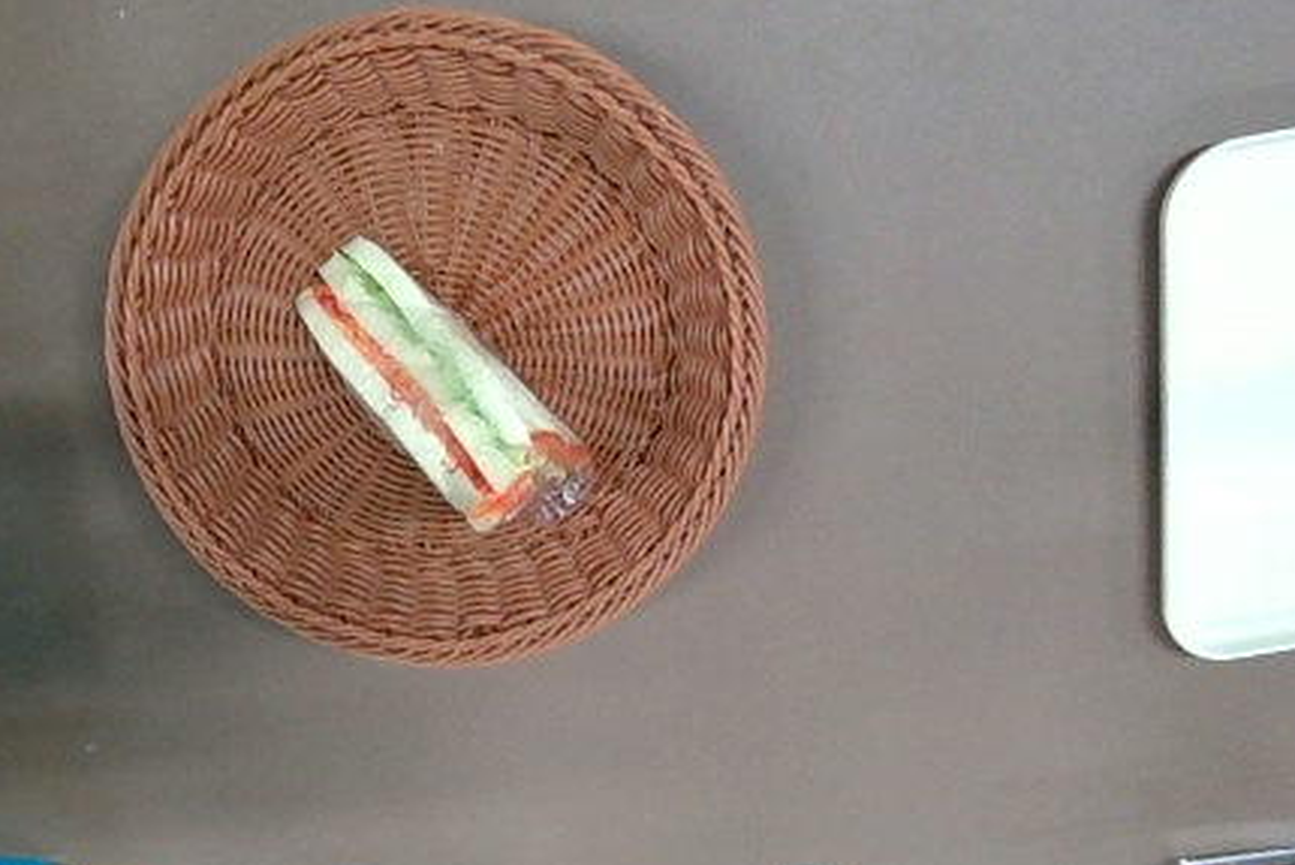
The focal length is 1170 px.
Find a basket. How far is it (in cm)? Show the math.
Position in the image: (474, 140)
Edges: (106, 337), (763, 337)
Span in pixels = 763 − 106 = 657 px
Actual span ≈ 29.0 cm
Depth = focal length × actual span / span in pixels = 1170 × 29.0 / 657 = 51.6 cm
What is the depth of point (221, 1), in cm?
52.3
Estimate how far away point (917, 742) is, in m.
0.64
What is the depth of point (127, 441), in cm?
53.3
